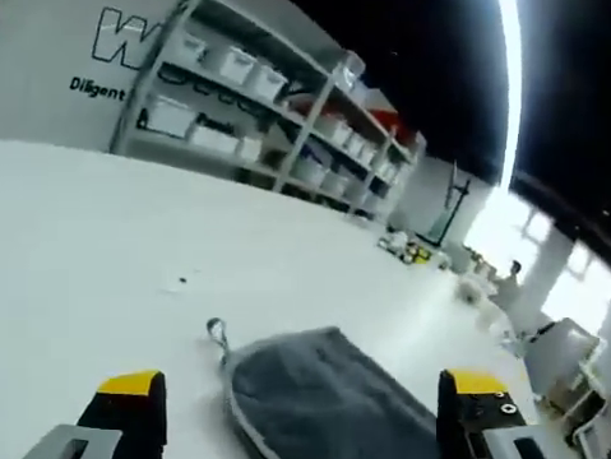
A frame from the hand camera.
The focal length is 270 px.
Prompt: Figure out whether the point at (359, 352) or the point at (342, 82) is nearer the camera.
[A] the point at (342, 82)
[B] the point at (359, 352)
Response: [B] the point at (359, 352)

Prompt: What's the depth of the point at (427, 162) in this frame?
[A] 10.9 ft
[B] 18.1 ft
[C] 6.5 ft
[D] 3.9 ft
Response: [B] 18.1 ft

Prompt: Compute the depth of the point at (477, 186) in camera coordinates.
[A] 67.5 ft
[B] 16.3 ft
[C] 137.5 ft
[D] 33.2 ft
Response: [B] 16.3 ft

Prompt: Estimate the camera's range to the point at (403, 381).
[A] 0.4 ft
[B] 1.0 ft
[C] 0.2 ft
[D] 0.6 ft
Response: [B] 1.0 ft

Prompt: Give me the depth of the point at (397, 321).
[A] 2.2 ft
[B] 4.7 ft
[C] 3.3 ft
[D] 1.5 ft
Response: [D] 1.5 ft

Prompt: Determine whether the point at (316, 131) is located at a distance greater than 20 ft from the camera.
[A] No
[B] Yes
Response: [A] No

